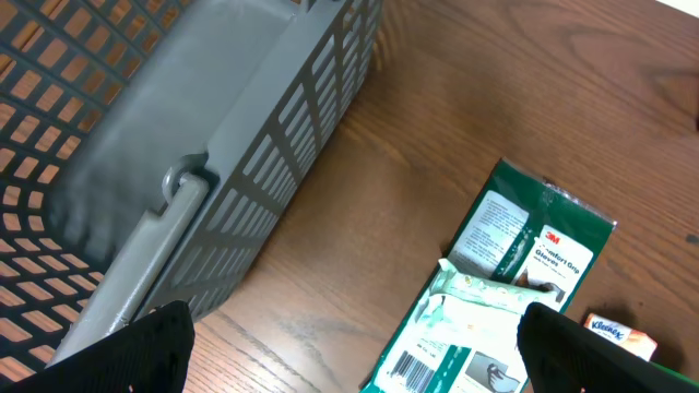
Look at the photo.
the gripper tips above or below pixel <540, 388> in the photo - above
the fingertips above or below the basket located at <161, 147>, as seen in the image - below
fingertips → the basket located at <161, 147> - 38.5cm
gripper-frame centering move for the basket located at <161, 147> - left by 21.8cm, then down by 5.4cm
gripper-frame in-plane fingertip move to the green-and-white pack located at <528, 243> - right by 18.8cm, then down by 14.0cm
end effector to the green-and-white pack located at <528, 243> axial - 24.8cm
